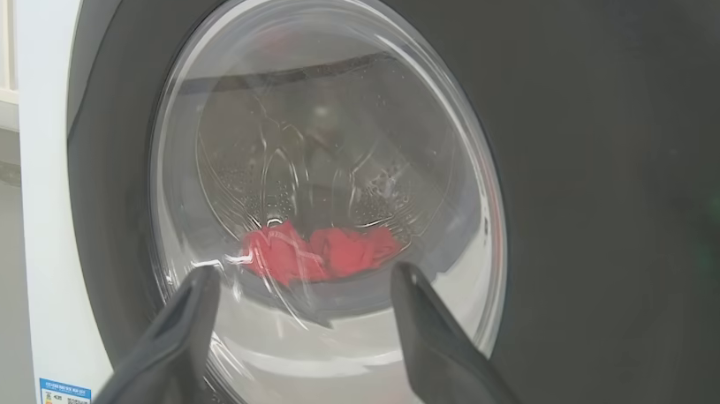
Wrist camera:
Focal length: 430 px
Question: camera to point x=36, y=9 distance pls
Use cm.
Answer: 32.3 cm.

Question: In the actual world, point x=38, y=267 is how far from point x=58, y=314? Use cm.
Answer: That's roughly 6.2 cm.

Question: Which of these two is further from the camera: point x=38, y=267, point x=49, y=42?
Answer: Point x=38, y=267 is more distant.

Question: Which of point x=56, y=35 and point x=46, y=202 is at the greater distance from the camera?
Answer: I think point x=46, y=202.

